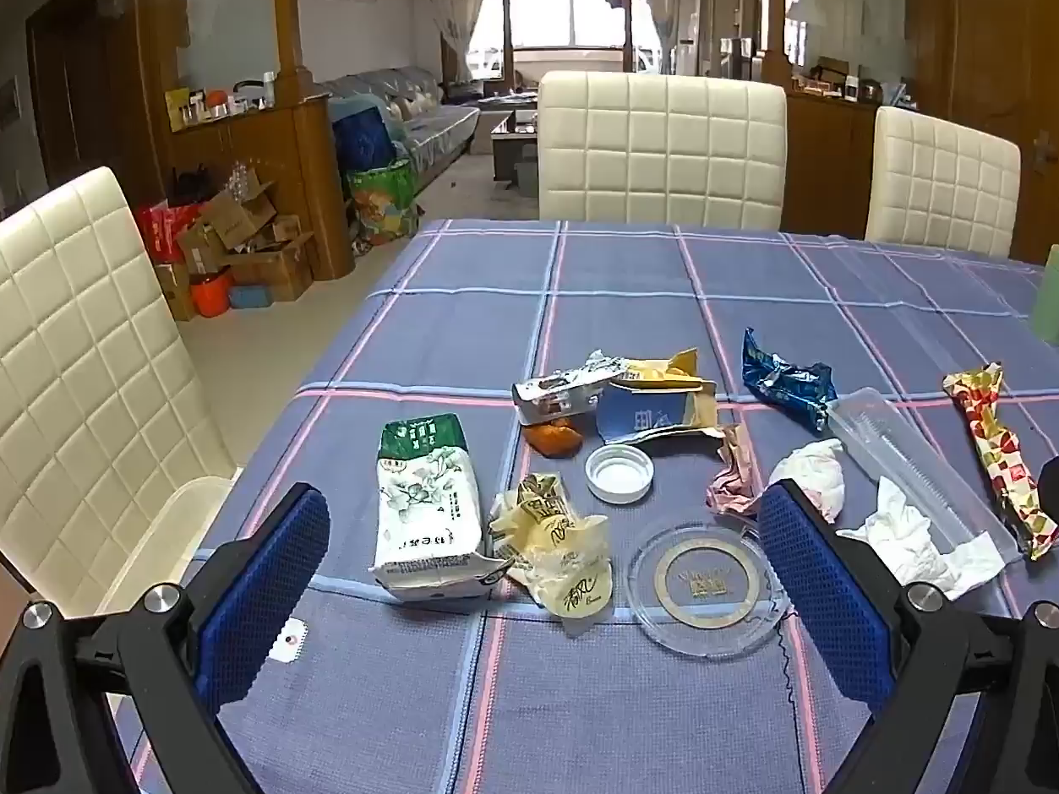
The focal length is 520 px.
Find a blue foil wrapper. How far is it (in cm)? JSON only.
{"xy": [786, 380], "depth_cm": 33.1}
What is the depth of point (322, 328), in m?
2.020
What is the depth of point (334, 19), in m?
3.499
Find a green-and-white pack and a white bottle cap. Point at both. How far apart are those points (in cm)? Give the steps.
Green-and-white pack: pixel (427, 507), depth ≈ 23.5 cm
White bottle cap: pixel (619, 473), depth ≈ 28.9 cm
Offset across the image ≈ 9.8 cm
Depth offset = 28.9 − 23.5 = 5.4 cm
Distance = √(offset across the image² + depth offset²) = √(9.8² + 5.4²) = 11.2 cm
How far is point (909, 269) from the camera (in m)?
0.570
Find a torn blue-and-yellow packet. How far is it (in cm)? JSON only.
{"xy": [651, 410], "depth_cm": 31.5}
